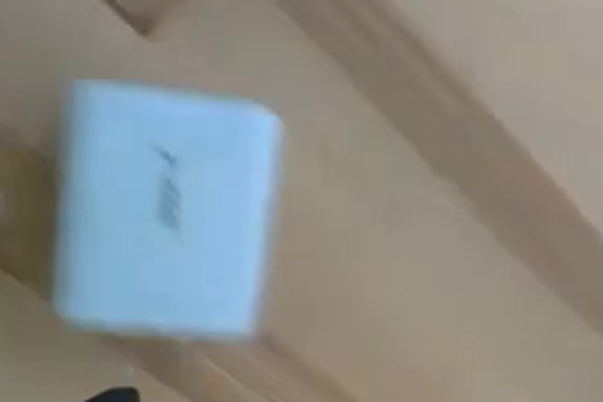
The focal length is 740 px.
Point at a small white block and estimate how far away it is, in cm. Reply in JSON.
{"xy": [172, 150], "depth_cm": 13.4}
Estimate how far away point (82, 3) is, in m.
0.149
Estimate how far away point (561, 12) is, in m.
0.174
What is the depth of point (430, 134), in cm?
17.3
